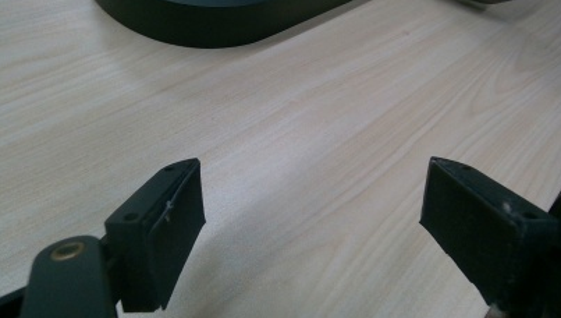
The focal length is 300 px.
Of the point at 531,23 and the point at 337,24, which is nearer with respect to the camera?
the point at 337,24

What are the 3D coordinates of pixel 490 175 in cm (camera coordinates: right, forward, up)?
(12.8, 18.1, -1.0)

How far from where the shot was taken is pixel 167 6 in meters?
0.159

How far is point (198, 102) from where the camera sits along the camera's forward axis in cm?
16.5

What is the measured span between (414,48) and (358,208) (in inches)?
5.77

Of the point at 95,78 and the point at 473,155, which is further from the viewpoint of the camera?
the point at 473,155

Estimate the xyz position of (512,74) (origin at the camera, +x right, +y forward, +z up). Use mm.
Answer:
(186, 237, 67)

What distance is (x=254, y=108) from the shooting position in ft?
0.561

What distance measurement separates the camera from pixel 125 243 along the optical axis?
0.063 metres

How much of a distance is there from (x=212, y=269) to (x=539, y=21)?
1.222 ft

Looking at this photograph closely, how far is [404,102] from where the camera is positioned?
197mm

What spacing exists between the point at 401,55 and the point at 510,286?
0.190 m

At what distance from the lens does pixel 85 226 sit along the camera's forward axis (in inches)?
4.92

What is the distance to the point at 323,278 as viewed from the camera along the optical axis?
0.133 m

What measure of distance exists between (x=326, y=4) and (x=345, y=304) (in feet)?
0.650

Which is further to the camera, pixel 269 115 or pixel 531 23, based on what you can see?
pixel 531 23

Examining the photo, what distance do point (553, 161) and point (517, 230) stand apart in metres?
0.189

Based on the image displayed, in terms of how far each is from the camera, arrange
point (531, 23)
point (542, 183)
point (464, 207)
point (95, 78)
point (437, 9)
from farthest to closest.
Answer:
point (531, 23) → point (437, 9) → point (542, 183) → point (95, 78) → point (464, 207)

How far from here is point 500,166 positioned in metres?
0.186

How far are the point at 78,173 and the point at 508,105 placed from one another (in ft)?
0.899

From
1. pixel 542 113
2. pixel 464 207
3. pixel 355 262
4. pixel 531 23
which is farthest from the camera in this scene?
pixel 531 23

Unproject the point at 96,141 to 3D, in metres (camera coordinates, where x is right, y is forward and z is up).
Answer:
(-0.088, 0.144, 0.008)

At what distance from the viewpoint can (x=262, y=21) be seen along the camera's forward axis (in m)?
0.185
